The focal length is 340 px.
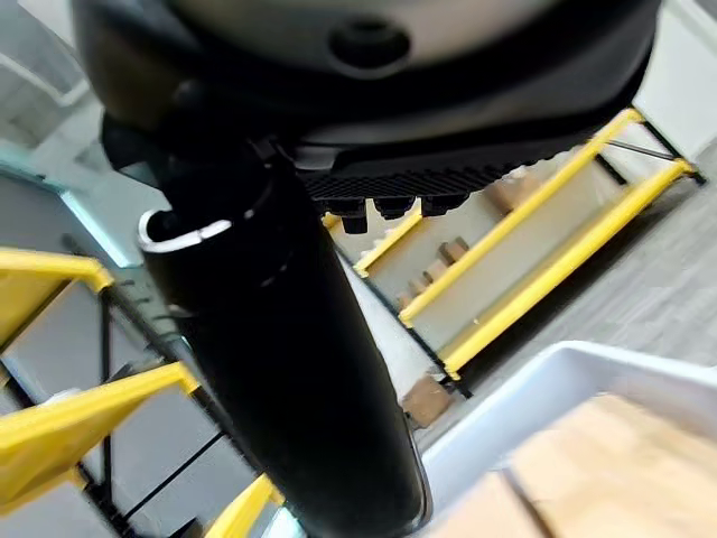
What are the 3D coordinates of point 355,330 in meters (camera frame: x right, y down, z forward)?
(0.000, 0.011, 0.072)

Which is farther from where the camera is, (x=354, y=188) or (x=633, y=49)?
(x=354, y=188)

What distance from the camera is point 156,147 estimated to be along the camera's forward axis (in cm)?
5.5

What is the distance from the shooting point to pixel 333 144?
0.189ft

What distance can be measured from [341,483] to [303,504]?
1.2 cm

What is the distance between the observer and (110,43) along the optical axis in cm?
4.5

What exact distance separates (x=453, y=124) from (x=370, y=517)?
94 mm

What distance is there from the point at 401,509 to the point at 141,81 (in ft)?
0.36

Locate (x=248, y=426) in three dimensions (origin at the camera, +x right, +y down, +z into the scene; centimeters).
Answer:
(-2.3, 3.1, 7.2)

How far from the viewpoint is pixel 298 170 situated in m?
0.06

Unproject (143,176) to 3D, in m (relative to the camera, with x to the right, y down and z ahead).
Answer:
(-0.037, -0.018, 0.058)

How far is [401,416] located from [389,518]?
2.9 centimetres

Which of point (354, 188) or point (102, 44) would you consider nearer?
point (102, 44)

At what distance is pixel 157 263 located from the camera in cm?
5.8

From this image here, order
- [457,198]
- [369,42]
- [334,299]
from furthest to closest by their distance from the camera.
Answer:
[457,198] → [334,299] → [369,42]

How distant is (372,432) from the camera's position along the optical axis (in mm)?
78

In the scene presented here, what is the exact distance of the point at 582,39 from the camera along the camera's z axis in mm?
44

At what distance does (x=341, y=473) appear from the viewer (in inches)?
3.12

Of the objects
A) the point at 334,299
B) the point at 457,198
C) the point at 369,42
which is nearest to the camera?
the point at 369,42

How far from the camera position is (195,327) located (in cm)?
6.3

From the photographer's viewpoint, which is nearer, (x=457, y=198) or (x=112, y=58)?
(x=112, y=58)

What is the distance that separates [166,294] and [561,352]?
24.57 inches

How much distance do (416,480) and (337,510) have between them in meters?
0.02
